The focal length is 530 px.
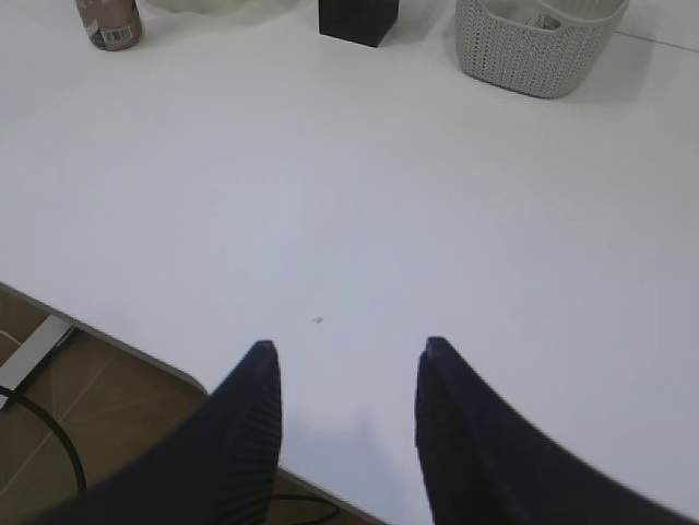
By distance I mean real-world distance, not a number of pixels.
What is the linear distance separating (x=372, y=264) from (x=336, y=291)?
37mm

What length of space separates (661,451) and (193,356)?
296 millimetres

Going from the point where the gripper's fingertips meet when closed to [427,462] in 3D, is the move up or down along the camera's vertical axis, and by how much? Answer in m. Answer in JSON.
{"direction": "down", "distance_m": 0.019}

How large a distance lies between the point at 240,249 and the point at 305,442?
0.156 m

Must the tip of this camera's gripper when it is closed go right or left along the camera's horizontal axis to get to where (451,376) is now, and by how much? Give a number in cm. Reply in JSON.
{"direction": "right", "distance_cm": 1.9}

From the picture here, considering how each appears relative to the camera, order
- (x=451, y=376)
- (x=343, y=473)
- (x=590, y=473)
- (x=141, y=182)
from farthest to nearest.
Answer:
(x=141, y=182) > (x=343, y=473) > (x=451, y=376) > (x=590, y=473)

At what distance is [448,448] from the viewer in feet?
0.301

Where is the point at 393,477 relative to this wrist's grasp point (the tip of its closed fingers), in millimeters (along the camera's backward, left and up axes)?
(-192, -25, -111)

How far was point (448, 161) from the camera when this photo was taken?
481mm

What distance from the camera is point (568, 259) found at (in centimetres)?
41.3

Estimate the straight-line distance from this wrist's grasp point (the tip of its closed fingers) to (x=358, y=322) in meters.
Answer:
0.257

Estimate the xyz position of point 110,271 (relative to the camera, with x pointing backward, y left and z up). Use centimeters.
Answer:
(-39.8, 17.8, -2.2)

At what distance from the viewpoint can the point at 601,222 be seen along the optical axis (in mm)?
438

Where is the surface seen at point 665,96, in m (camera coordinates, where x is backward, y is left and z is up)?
(-0.547, -0.317, 0.147)

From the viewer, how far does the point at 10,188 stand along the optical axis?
1.474 ft

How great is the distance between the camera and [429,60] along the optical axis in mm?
582

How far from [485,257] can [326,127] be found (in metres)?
0.199

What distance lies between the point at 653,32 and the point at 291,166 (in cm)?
46.5

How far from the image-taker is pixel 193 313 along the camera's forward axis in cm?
37.7

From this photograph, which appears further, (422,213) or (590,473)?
(422,213)

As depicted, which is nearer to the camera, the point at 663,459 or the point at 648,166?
the point at 663,459

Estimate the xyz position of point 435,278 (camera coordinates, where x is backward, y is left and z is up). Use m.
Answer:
(-0.400, -0.062, -0.027)

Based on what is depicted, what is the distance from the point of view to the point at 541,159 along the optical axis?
0.486 meters

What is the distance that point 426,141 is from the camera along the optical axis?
0.498 m

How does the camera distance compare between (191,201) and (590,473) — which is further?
(191,201)

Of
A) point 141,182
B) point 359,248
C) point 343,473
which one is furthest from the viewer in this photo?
point 141,182

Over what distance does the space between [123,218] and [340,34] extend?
0.325 meters
